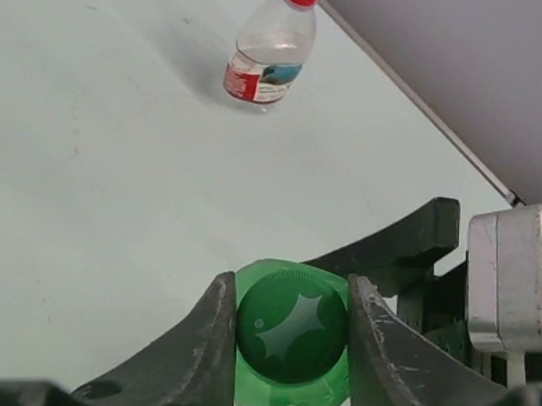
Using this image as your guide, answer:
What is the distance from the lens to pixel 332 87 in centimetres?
64.3

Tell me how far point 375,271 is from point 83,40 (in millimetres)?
443

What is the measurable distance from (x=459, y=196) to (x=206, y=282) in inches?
12.84

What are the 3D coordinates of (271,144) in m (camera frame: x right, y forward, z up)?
(0.002, 0.580, 0.062)

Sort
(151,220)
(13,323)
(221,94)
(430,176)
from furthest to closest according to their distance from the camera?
1. (430,176)
2. (221,94)
3. (151,220)
4. (13,323)

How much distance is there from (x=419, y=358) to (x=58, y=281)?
1.378 feet

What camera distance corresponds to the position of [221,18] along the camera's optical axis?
0.634 meters

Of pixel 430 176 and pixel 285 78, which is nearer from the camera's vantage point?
pixel 285 78

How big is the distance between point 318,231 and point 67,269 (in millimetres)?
240

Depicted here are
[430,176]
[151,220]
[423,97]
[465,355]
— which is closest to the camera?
[465,355]

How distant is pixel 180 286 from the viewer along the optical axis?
48.4cm

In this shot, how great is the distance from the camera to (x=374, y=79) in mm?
671

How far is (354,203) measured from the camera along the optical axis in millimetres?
581

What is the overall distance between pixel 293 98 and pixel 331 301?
0.512 meters

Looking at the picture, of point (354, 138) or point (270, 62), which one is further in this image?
point (354, 138)

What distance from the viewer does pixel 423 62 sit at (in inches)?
28.26

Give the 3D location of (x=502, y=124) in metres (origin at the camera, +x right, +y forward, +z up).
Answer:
(0.300, 0.685, 0.101)

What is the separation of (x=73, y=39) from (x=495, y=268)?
0.518m

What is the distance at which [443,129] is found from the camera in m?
0.699

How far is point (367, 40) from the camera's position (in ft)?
2.505

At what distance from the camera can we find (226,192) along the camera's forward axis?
1.767 ft

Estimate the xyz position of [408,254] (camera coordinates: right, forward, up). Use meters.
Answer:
(0.058, 0.222, -0.022)

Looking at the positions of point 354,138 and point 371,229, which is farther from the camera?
point 354,138
